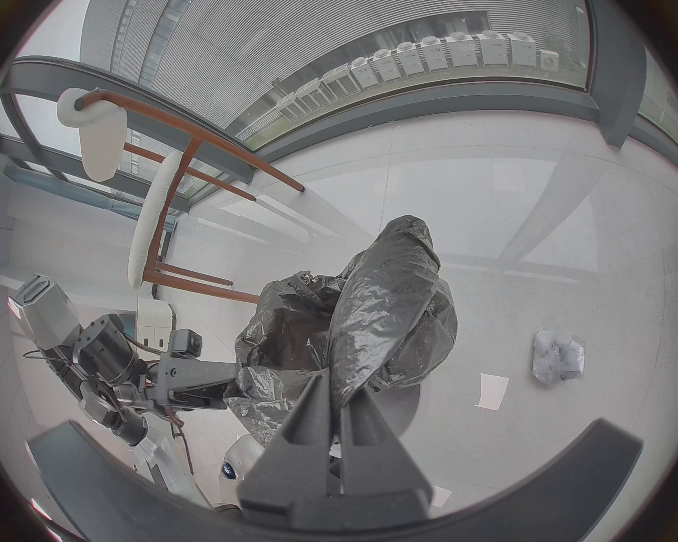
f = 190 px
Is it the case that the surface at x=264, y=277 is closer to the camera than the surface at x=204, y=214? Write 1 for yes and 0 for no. 1
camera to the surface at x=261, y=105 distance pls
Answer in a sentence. I'd say 56.1 cm.
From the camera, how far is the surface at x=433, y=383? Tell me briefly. 33.3 cm, roughly.
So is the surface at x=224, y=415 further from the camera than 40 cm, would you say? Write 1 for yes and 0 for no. 1
